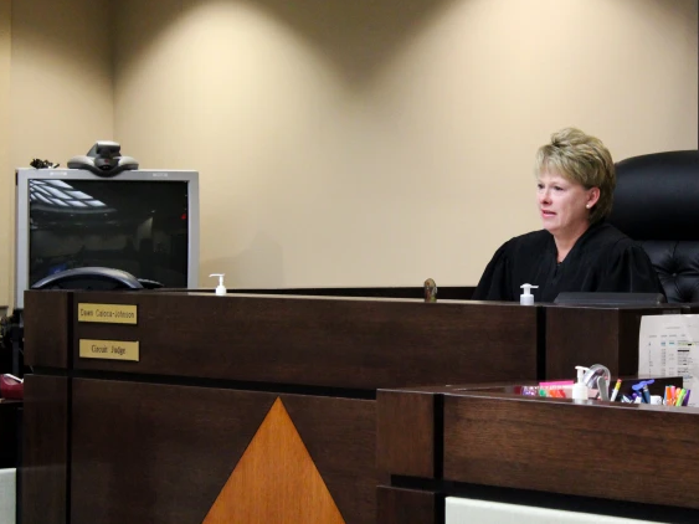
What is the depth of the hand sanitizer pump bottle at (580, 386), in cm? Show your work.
Edge pixels: (583, 366), (579, 401)
Actual size: about 5.5 cm
Size in the image = sqrt((583 - 579)^2 + (401 - 366)^2) = 35 px
Focal length: about 2420 px
Distance from the camera = focal length * actual size / size in the image = 2420 * 5.5 / 35 = 380.3 cm
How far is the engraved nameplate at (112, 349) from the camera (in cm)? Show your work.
Edge pixels: (78, 349), (139, 351)
Actual size: about 15.4 cm
Size in the image = sqrt((139 - 78)^2 + (351 - 349)^2) = 61 px
Distance from the camera = focal length * actual size / size in the image = 2420 * 15.4 / 61 = 611.0 cm
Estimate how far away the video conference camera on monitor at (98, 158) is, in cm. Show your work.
Edge pixels: (67, 163), (138, 163)
Actual size: about 31.8 cm
Size in the image = 138 - 67 = 71 px
Distance from the camera = focal length * actual size / size in the image = 2420 * 31.8 / 71 = 1083.9 cm
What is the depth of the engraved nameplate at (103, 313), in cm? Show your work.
Edge pixels: (77, 312), (137, 315)
Actual size: about 15.3 cm
Size in the image = sqrt((137 - 77)^2 + (315 - 312)^2) = 60 px
Distance from the camera = focal length * actual size / size in the image = 2420 * 15.3 / 60 = 617.1 cm
